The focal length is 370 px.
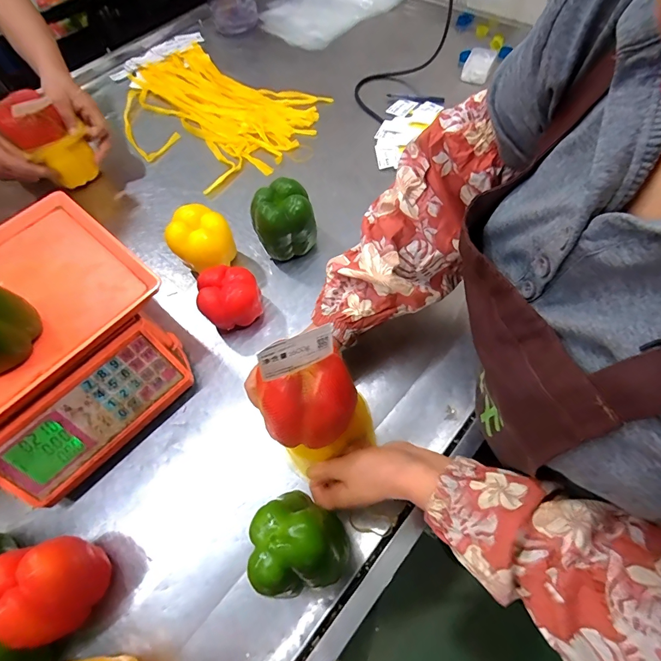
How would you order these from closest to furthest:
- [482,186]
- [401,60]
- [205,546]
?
[482,186] < [205,546] < [401,60]

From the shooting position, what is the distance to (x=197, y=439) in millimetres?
452

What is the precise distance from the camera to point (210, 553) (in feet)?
1.284

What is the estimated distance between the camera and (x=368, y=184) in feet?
2.089

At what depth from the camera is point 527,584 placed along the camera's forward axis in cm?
27.5

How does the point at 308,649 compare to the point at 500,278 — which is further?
the point at 308,649

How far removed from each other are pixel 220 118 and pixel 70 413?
62.2 centimetres

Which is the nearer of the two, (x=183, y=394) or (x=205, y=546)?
(x=205, y=546)

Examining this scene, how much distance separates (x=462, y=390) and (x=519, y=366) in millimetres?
236

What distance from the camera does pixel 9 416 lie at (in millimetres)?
374

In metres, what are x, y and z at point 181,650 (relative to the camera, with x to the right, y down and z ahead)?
(-0.143, 0.307, 0.356)

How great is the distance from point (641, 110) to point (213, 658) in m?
0.517

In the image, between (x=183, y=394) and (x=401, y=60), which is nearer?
(x=183, y=394)

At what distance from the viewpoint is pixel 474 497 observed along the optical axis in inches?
11.66

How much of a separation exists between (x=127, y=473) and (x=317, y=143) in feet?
2.040

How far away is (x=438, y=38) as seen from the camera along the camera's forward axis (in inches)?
31.54

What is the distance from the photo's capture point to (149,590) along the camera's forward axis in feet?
1.245

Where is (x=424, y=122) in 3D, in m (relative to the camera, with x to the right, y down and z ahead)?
(0.175, -0.387, 0.692)

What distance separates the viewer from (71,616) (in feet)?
1.110

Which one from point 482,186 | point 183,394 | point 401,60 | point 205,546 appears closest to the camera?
point 482,186

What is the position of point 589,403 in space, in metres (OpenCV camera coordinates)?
(0.130, 0.037, 0.187)

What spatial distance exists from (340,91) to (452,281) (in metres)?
0.542

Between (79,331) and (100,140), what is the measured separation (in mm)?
446
